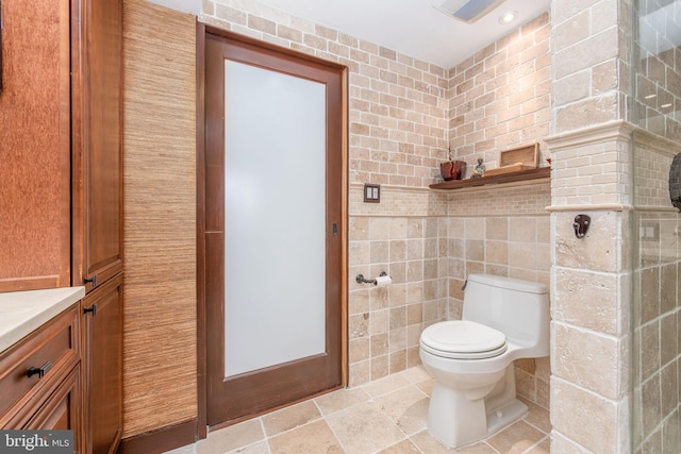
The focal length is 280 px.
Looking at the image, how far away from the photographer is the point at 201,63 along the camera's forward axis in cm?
148

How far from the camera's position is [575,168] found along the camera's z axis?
93cm

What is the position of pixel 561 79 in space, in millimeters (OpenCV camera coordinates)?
(765, -512, 968)

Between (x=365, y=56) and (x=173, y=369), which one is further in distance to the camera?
(x=365, y=56)

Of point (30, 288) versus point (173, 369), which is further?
point (173, 369)

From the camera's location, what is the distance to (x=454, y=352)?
1.37 metres

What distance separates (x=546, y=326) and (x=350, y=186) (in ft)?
4.69

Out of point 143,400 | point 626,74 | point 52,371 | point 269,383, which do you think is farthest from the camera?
point 269,383

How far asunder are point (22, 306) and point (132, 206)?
0.73 meters

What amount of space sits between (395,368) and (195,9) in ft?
8.40

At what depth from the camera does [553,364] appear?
3.29 ft

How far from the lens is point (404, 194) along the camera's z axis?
6.95 feet

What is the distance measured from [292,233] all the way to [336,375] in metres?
1.04

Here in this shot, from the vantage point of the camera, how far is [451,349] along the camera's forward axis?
138 centimetres

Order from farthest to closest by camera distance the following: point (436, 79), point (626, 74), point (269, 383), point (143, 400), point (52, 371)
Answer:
point (436, 79) > point (269, 383) > point (143, 400) > point (626, 74) > point (52, 371)

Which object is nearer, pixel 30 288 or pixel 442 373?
pixel 30 288

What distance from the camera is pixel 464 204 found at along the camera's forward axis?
2203 millimetres

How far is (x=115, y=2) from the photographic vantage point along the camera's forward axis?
47.3 inches

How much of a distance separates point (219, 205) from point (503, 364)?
1727 mm

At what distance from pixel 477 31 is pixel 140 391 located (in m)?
2.87

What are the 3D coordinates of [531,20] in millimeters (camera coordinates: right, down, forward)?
(1211, -1309, 1771)

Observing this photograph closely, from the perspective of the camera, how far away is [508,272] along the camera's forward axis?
191 centimetres

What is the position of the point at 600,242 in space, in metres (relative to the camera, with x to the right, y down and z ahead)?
(0.81, 0.05, 0.87)
